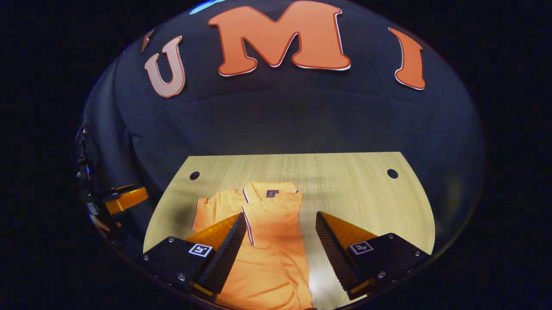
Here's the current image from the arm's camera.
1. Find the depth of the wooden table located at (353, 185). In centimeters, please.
Looks like 41.6 cm.
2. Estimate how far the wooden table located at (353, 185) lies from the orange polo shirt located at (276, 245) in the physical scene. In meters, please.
roughly 0.329 m
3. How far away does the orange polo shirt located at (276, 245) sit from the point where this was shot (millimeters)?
Estimated at 291 mm.
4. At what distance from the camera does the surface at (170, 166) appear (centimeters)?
Looks like 62.0 cm.
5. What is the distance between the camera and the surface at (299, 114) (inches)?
Around 16.4 in.
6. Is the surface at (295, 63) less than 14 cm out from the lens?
No
